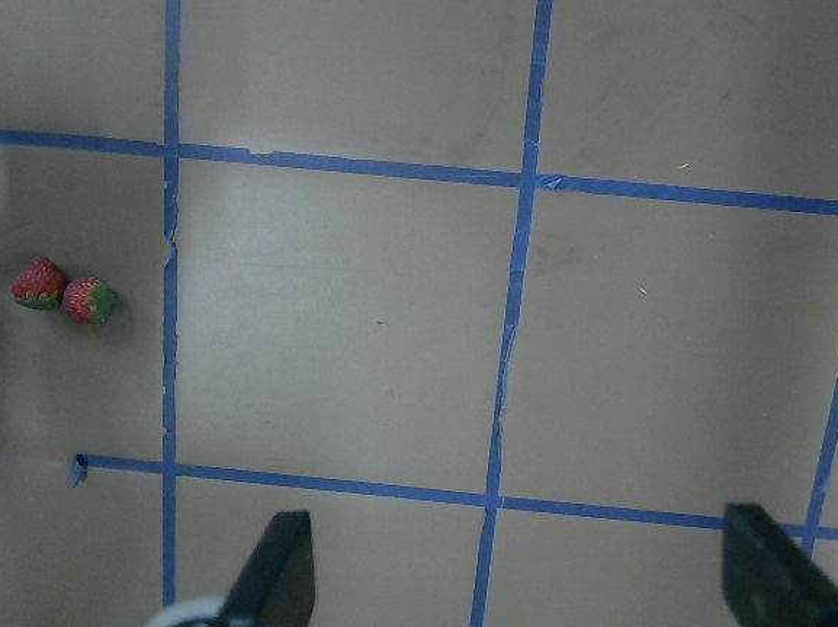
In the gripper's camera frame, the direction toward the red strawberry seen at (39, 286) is up.
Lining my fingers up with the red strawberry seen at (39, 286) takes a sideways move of 30.3 centimetres left.
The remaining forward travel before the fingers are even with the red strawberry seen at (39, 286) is 29.8 centimetres.
